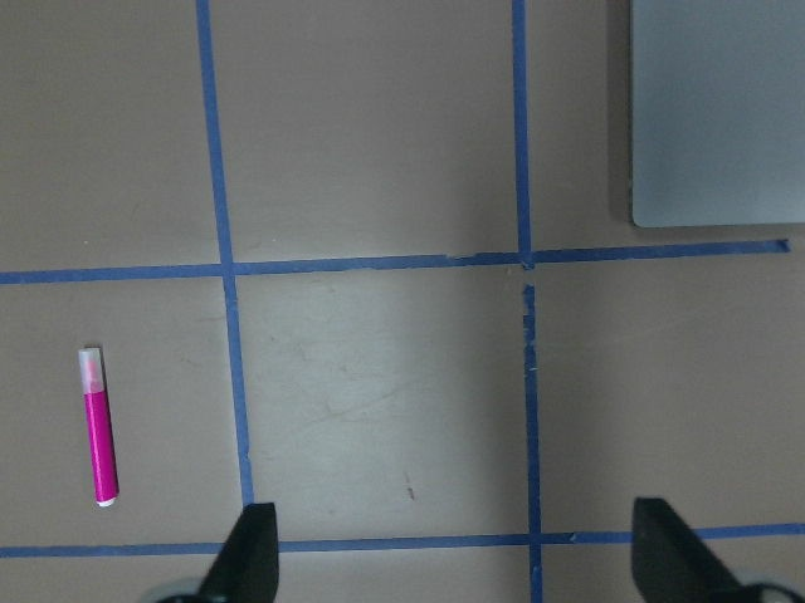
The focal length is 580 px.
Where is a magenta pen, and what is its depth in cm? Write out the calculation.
Location: (98, 423)
Endpoints: (89, 348), (108, 505)
Span in the image = sqrt((108 - 89)^2 + (505 - 348)^2) = 158 px
Actual span ≈ 13.4 cm
Distance from the camera = focal length * actual span / span in the image = 580 * 13.4 / 158 = 49.2 cm
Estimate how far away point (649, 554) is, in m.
0.13
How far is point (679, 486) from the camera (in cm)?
48.6
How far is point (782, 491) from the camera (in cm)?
48.4
